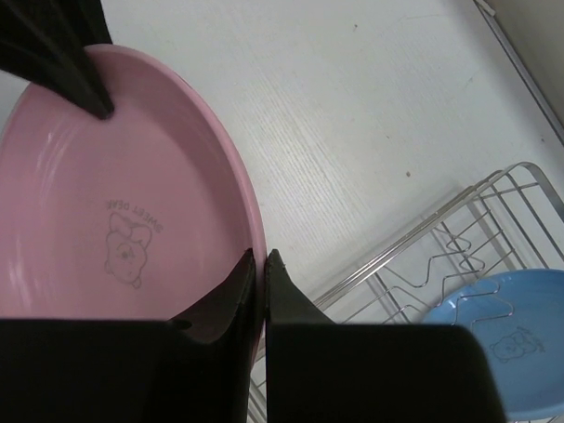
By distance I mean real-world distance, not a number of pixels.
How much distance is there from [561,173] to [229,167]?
0.546 m

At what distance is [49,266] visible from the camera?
219mm

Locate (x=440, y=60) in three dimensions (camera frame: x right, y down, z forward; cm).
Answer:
(21.5, -20.3, 49.3)

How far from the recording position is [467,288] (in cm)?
45.0

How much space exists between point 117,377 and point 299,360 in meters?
0.015

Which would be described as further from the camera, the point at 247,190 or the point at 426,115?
the point at 426,115

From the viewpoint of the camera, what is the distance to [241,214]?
0.156 metres

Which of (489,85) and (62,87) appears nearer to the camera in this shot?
(62,87)

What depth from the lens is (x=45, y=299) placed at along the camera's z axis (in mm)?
216

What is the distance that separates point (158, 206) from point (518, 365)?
36.2cm

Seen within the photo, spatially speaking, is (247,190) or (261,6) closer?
(247,190)

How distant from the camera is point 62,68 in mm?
164

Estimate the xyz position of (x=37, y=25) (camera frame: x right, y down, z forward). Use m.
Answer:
(-0.097, -0.074, 0.143)

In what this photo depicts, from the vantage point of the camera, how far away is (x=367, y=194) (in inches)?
18.55

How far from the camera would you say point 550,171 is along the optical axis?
50.5 centimetres

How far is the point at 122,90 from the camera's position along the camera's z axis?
185 mm

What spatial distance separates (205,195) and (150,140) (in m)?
0.044

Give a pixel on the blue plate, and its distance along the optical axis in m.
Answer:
[506,337], 0.379 m
